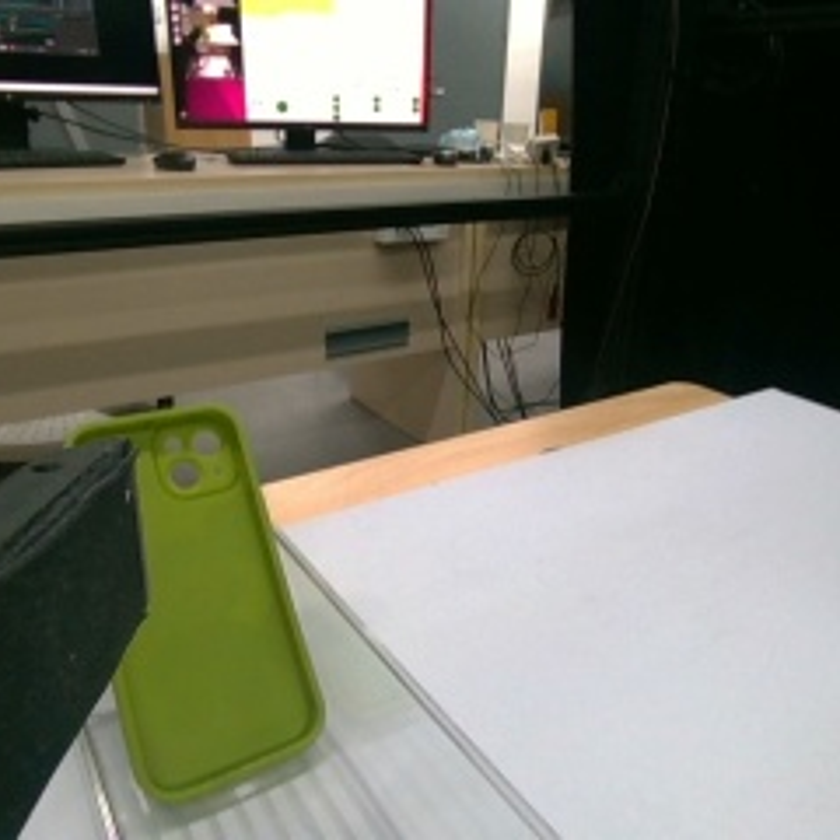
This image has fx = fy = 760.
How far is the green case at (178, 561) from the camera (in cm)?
30.7
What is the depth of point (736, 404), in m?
0.700
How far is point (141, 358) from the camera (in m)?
1.465
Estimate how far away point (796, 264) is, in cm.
150.1
